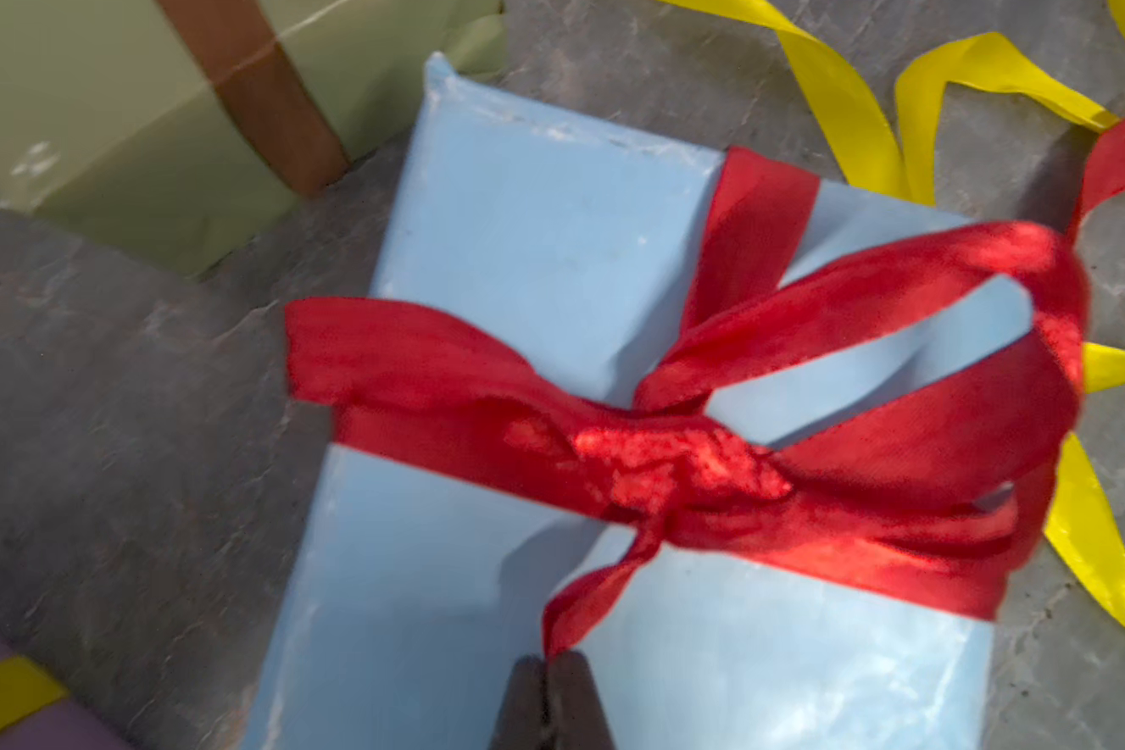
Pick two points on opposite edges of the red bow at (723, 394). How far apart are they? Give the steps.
Real span ≈ 12.8 cm
Edge pixels: (336, 427), (1081, 365)
Span in the image = sqrt((1081 - 336)^2 + (427 - 365)^2) = 748 px
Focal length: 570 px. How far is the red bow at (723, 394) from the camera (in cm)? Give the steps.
Distance = focal length * real span / span in the image = 570 * 12.8 / 748 = 9.8 cm
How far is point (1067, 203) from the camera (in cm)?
19.7
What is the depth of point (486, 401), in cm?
9.9
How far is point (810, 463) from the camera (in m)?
0.097
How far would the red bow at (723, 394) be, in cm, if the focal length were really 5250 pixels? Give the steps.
Distance = focal length * real span / span in the image = 5250 * 12.8 / 748 = 89.8 cm
